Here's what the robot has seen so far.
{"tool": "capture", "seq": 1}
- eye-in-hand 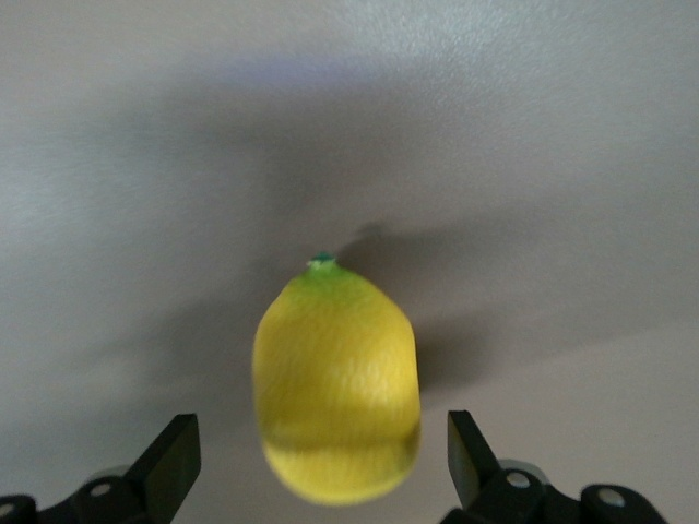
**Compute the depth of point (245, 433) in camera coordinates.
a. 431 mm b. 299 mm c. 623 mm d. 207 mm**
d.

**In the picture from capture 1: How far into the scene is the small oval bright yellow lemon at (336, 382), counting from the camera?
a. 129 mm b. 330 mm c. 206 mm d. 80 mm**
a.

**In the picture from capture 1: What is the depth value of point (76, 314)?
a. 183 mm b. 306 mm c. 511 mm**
a.

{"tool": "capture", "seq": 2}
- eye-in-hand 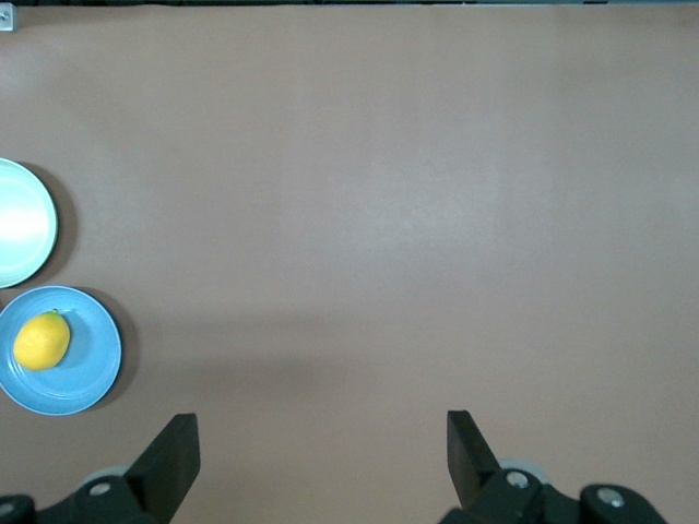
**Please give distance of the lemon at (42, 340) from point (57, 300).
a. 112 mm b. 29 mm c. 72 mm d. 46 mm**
c.

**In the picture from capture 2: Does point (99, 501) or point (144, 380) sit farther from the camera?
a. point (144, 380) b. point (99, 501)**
a.

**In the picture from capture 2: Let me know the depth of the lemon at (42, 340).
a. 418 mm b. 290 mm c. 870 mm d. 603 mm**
d.

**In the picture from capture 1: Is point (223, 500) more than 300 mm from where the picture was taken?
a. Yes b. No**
b.

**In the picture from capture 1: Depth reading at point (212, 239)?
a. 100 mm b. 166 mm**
b.

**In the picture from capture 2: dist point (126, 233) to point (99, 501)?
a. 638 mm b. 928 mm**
a.

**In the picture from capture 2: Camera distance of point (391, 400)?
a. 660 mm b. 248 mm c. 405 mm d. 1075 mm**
a.

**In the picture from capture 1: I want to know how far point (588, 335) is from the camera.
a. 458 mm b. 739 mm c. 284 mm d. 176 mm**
d.

